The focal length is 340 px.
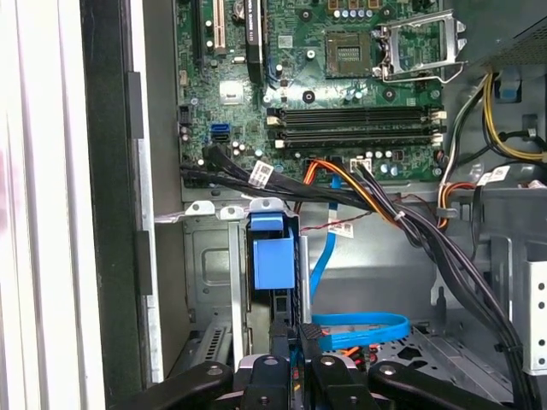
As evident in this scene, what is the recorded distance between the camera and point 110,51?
157 millimetres

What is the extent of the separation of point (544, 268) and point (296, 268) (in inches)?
5.11

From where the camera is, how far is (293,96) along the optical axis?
0.316 meters

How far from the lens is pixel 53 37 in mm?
157

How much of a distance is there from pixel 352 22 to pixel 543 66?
0.171 m

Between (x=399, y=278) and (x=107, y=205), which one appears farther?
(x=399, y=278)

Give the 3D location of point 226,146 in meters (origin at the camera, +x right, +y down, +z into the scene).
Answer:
(-0.041, -0.057, 0.313)

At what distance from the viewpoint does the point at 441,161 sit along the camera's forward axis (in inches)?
12.38

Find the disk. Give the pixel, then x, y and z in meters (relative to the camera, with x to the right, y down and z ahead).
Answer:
(273, 260), at (0.001, 0.027, 0.178)

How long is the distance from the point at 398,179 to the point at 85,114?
0.267 metres

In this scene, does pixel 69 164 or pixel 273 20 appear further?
pixel 273 20

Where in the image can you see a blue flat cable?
(363, 336)

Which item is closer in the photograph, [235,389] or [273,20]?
[235,389]

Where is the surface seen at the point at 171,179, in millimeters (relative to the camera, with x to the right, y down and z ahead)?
(-83, -24, 282)

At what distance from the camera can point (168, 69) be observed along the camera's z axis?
28.9 cm

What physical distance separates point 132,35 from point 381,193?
0.200m

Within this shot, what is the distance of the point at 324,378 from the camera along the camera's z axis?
10.5 cm

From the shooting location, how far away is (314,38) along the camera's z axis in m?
0.314

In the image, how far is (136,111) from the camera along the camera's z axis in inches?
6.42
